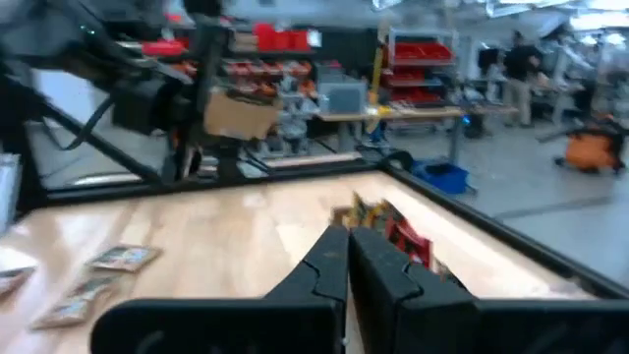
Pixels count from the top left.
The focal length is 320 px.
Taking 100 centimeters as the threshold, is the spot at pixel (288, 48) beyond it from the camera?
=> yes
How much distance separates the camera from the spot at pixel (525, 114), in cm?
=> 417.8 centimeters
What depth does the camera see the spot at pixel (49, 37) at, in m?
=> 0.261 meters
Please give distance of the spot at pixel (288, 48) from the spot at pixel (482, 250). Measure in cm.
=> 200.3 centimeters
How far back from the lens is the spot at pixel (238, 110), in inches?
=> 13.0 inches
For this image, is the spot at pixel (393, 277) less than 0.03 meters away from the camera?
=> no
